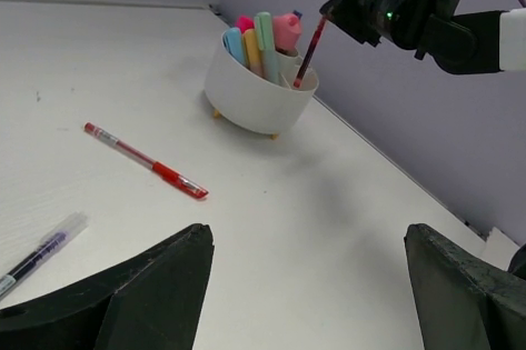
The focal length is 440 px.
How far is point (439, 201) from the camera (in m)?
0.777
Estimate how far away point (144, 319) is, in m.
0.095
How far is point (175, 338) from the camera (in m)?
0.114
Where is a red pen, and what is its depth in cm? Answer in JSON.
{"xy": [169, 175], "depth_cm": 47.2}
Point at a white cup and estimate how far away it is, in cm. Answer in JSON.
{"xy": [263, 106], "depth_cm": 58.1}
